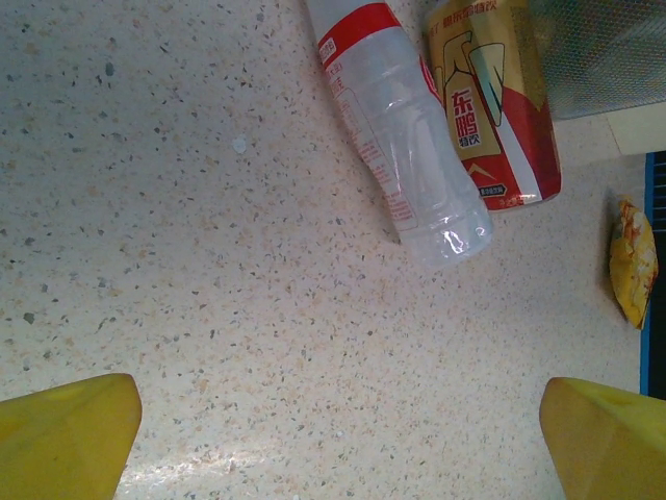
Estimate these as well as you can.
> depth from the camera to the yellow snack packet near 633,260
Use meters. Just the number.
0.478
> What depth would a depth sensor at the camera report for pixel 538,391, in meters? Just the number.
0.391
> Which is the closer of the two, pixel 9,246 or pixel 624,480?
pixel 624,480
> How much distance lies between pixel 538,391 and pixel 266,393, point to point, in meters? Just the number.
0.302
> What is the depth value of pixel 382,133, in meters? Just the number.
0.213
